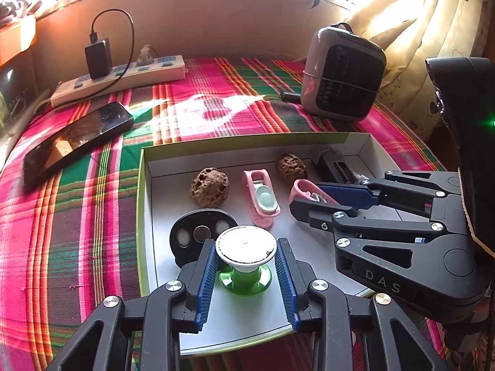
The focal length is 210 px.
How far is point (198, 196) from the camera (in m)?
0.147
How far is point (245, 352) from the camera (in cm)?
10.5
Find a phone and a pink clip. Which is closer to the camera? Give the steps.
Phone: pixel (94, 129), depth ≈ 19.5 cm
Pink clip: pixel (263, 207), depth ≈ 14.6 cm
Comparison: 14.6 < 19.5
Closer: pink clip
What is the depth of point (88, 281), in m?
0.113
